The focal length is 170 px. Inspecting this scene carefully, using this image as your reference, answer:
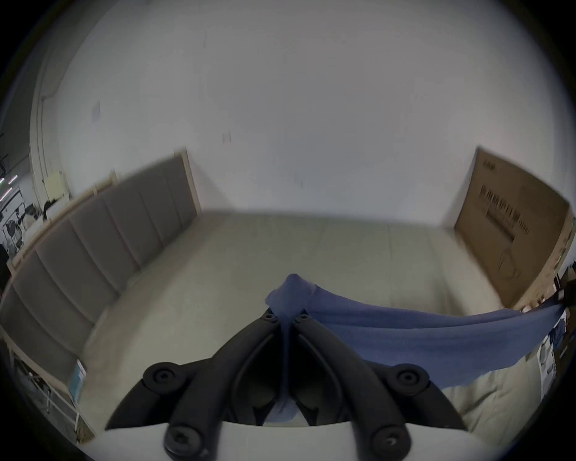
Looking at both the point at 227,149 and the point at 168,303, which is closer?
the point at 168,303

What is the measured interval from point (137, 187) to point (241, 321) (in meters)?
0.62

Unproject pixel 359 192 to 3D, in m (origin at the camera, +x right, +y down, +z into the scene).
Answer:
(0.324, -0.172, 0.737)

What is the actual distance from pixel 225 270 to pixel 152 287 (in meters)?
0.27

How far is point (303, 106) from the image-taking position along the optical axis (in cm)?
58.0

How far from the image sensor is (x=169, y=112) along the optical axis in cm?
63.6

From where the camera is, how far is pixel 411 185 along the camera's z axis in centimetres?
66.0

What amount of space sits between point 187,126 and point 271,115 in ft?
1.45

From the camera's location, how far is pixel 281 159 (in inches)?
28.39

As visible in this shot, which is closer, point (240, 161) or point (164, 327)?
point (164, 327)

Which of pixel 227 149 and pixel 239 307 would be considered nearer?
pixel 239 307

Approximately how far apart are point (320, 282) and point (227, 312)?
0.27 meters

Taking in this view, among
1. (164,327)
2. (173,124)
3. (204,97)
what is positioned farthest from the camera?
(173,124)

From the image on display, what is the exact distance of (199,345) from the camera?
318mm

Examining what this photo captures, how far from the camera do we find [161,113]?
63.6cm

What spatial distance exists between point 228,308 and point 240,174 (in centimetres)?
61.1

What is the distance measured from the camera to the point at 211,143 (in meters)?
0.72

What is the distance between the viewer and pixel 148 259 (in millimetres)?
563

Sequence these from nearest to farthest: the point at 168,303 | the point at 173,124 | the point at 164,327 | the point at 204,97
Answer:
the point at 164,327
the point at 168,303
the point at 204,97
the point at 173,124

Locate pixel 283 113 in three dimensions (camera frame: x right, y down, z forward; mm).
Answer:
(-17, -475, 609)

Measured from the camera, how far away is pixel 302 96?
557mm

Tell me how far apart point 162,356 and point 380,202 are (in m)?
0.97

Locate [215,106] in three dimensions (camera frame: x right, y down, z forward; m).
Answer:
(-0.328, -0.562, 0.616)
